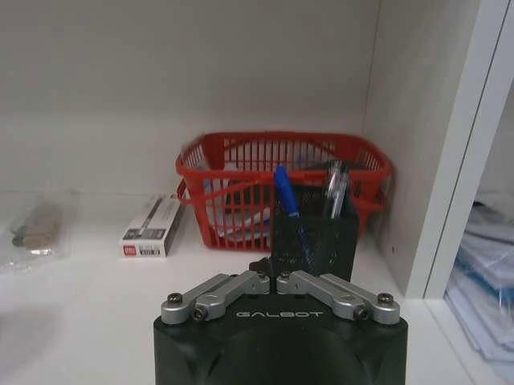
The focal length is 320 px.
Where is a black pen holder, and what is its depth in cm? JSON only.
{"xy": [315, 238], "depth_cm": 26.2}
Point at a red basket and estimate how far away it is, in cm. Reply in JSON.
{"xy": [234, 186], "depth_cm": 33.6}
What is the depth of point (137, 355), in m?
0.26
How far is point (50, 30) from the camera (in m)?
0.45
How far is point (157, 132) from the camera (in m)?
0.51
